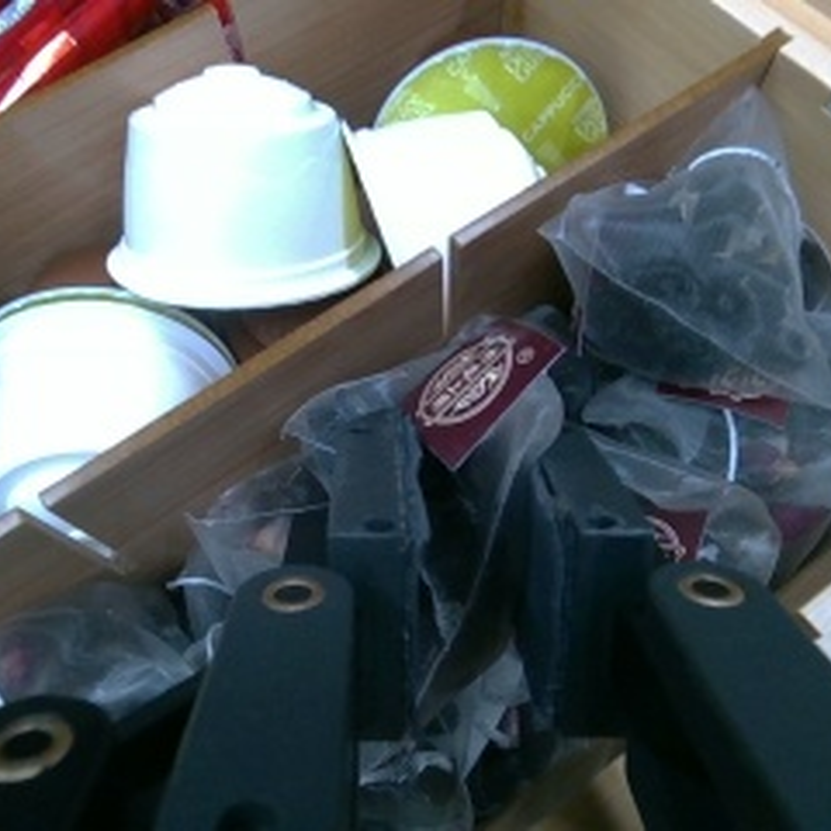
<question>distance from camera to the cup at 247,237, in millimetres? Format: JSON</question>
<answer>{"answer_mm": 129}</answer>
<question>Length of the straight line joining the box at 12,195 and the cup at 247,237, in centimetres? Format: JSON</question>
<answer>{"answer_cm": 4.9}</answer>
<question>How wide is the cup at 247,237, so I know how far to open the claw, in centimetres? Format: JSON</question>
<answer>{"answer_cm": 4.0}</answer>
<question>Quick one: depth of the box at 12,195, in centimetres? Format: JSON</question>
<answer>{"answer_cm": 14.1}</answer>
